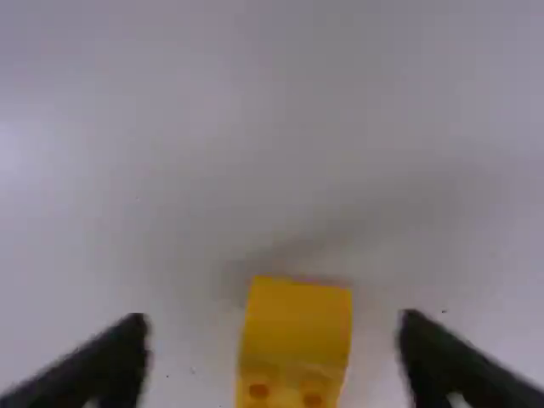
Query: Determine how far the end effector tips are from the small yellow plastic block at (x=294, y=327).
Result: 0.6 cm.
